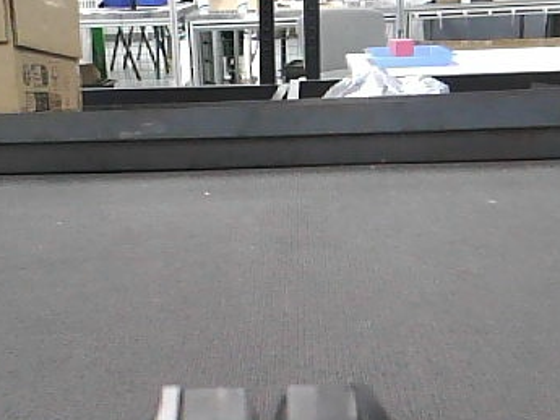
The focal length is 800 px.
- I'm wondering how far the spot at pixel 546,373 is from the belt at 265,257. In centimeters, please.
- 27.2 cm
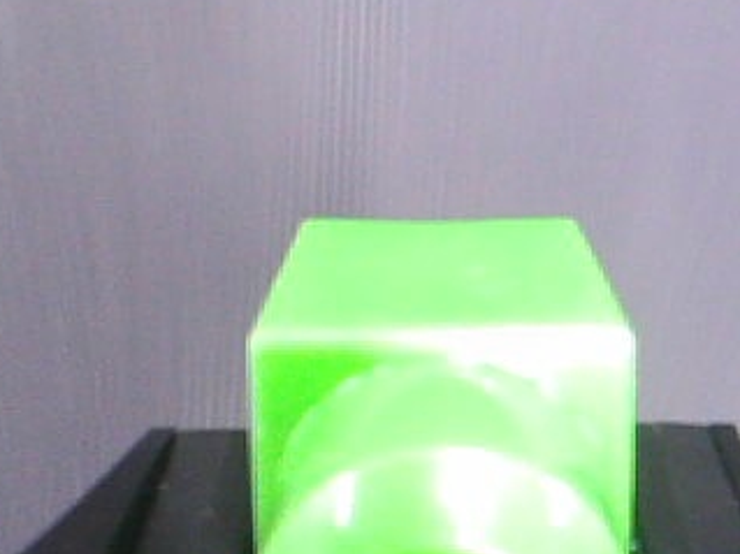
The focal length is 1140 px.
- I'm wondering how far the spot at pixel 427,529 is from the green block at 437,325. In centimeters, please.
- 1.8 cm
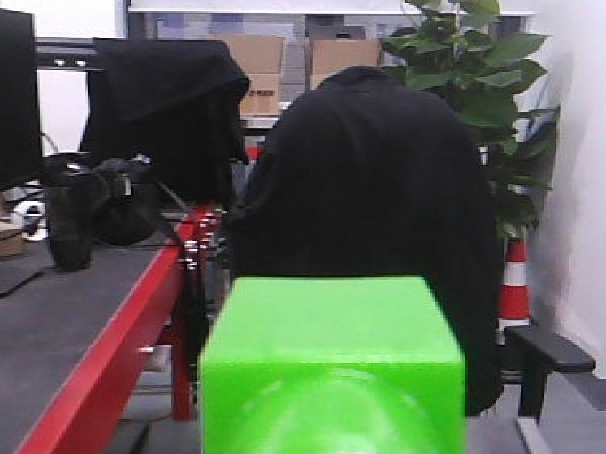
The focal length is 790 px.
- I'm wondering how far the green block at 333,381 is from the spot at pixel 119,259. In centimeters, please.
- 148.2 cm
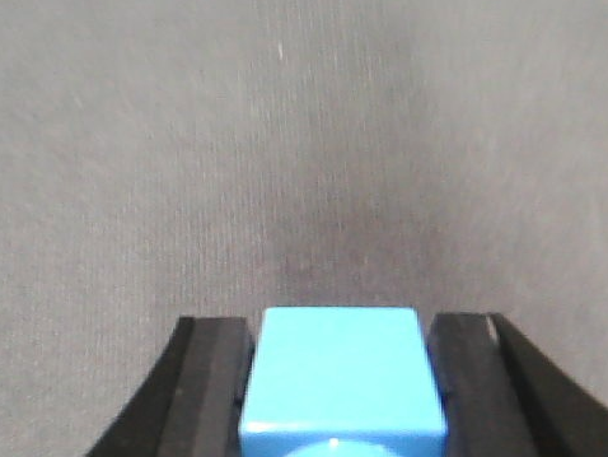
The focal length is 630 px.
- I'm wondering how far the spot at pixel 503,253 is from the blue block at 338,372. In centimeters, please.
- 17.9 cm
